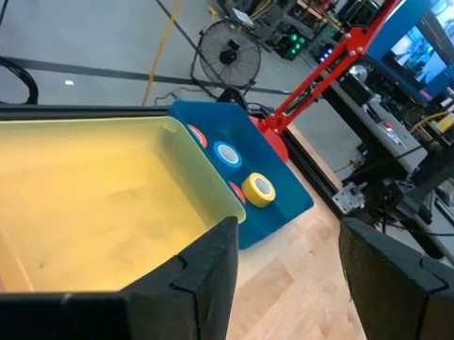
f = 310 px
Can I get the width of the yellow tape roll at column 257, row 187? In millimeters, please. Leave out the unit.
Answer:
61
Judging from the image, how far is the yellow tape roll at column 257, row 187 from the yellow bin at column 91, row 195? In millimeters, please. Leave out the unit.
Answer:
271
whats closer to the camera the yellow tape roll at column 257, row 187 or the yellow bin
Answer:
yellow bin
